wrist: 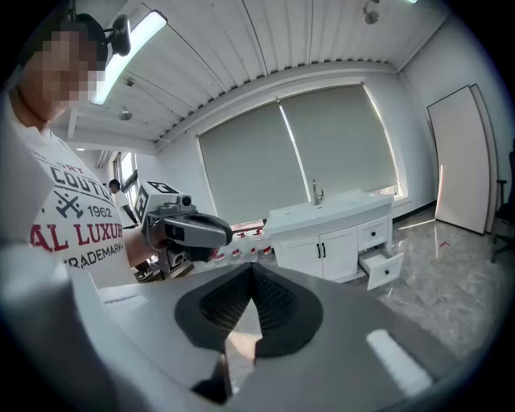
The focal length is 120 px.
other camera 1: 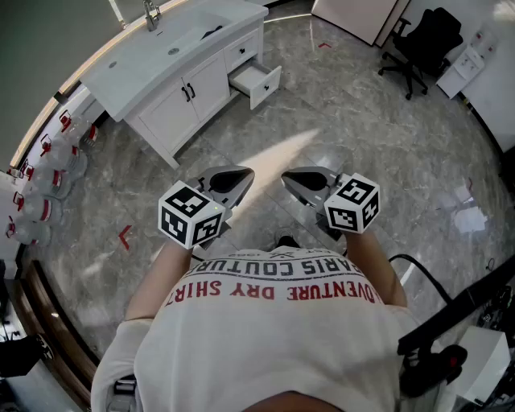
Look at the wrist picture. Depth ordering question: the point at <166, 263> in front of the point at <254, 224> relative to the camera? Yes.
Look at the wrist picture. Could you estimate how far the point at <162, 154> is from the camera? Approximately 2.34m.
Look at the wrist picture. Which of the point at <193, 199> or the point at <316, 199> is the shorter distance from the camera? The point at <316, 199> is closer.
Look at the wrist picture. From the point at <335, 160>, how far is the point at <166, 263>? Approximately 2.31m.
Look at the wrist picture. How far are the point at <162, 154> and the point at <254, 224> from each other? About 2.71m apart.
